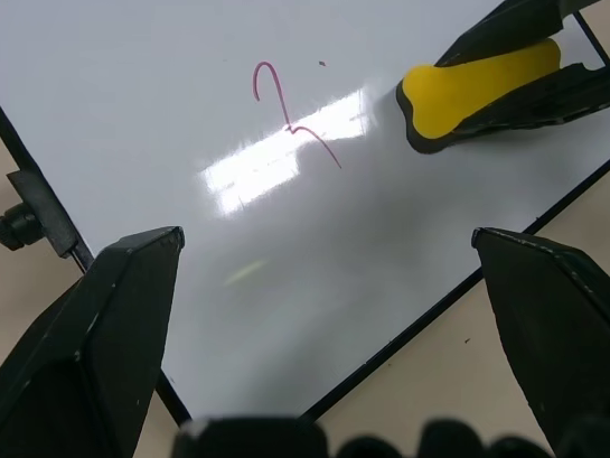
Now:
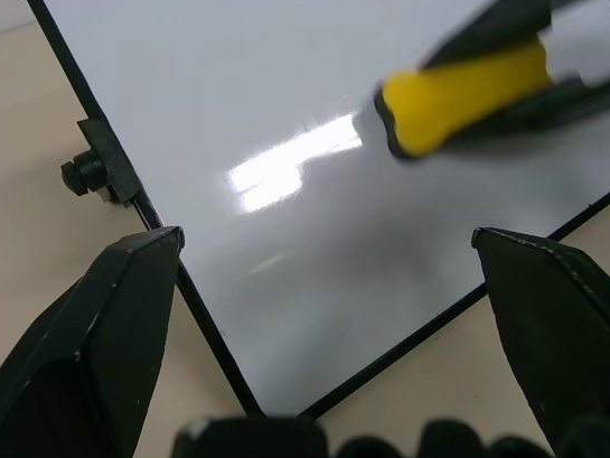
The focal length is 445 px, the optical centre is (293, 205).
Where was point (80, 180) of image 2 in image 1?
[11, 236]
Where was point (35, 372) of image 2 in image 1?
on the gripper
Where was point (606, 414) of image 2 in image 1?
on the gripper
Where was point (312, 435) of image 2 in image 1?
on the gripper
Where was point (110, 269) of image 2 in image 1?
on the gripper
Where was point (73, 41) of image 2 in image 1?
out of view
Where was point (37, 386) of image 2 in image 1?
on the gripper
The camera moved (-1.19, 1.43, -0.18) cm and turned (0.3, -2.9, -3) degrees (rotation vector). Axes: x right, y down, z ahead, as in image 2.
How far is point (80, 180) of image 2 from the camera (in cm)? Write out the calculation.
Same point in image 1: (11, 236)
Lens distortion: small
Without the rotation = (11, 236) rotated by (-0.3, 2.9, 3) degrees = (40, 224)
Shift in y = 224 - 180 = 44 px
Pixels from centre = 224 - 205 = 19 px
Depth = (focal length × move down - pixels from centre × move ahead) / shift = (445 × 1.43 - 19 × (-0.18)) / 44 = (636.35 - (-3.42)) / 44 = 639.77 / 44 = 14.5 cm
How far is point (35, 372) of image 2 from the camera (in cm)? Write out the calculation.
Same point in image 1: it moves with the camera, so can't triangulate
Depth by eye ≈ 5.7 cm
